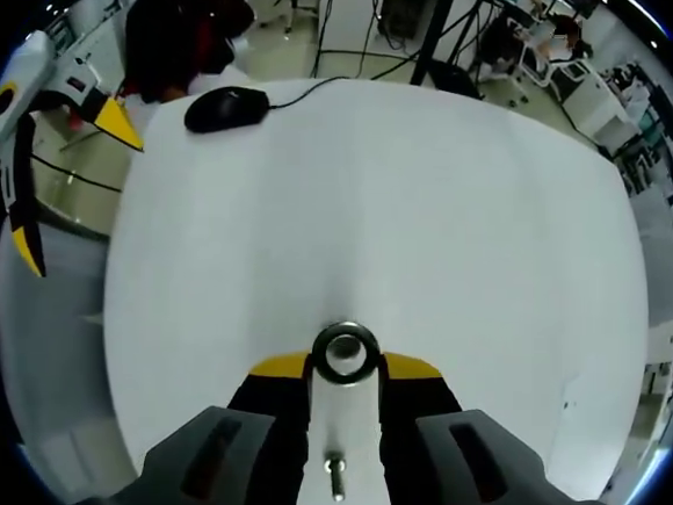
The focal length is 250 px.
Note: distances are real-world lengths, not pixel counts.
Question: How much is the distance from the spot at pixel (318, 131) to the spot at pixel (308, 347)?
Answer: Roughly 21.7 centimeters

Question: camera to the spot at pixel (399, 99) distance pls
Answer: Roughly 27.0 centimeters

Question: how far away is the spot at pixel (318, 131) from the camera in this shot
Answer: Roughly 24.7 centimeters

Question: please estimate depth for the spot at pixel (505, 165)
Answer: Roughly 25.7 centimeters

